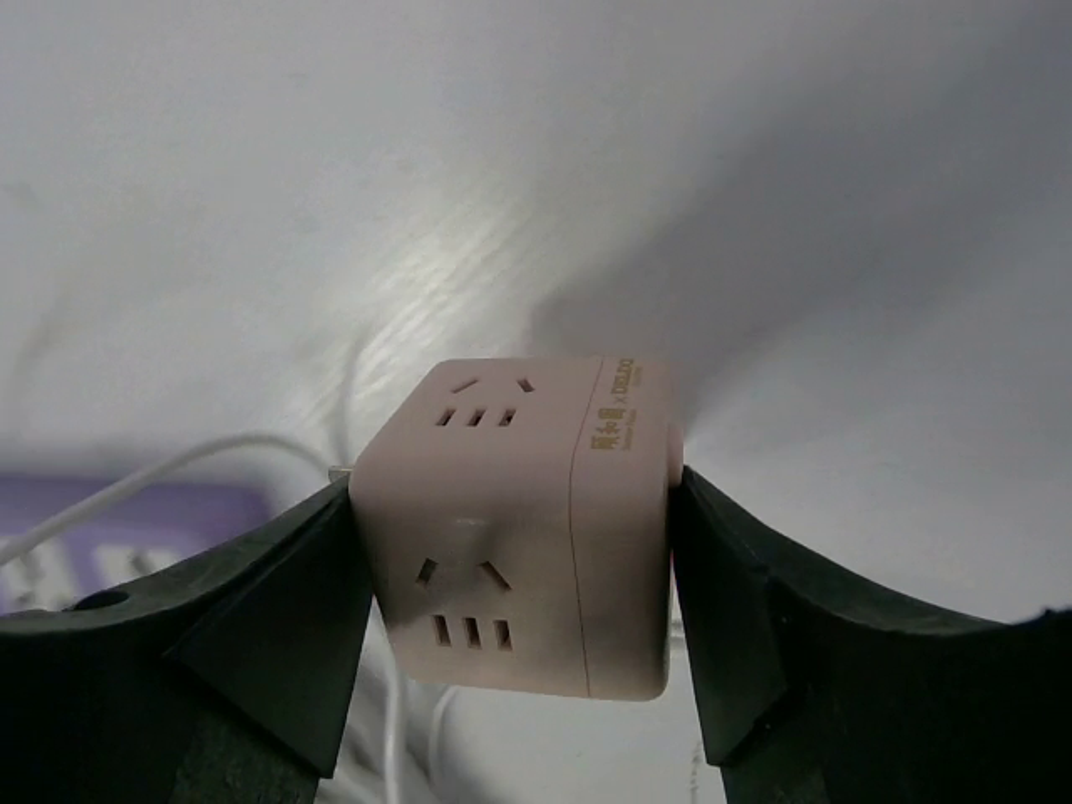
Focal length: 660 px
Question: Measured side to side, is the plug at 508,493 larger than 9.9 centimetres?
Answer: no

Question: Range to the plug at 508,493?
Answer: 11 centimetres

